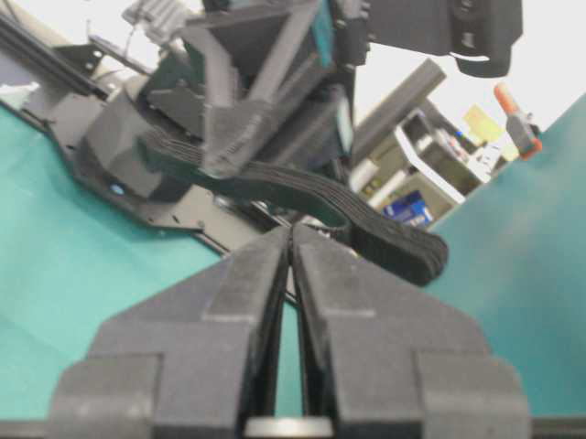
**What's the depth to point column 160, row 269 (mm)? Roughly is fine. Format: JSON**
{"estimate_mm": 592}

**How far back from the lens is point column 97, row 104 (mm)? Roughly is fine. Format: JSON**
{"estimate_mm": 701}

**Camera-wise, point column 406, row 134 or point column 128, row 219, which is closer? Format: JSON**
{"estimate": "point column 128, row 219"}

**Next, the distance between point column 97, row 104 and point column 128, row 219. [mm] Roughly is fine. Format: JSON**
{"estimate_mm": 173}

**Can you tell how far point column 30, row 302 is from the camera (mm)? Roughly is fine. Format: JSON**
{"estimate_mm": 446}

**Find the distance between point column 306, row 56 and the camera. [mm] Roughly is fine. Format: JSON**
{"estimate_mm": 220}

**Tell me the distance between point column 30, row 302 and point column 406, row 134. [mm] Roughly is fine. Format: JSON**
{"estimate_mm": 2304}

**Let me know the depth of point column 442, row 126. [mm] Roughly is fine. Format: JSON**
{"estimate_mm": 2733}

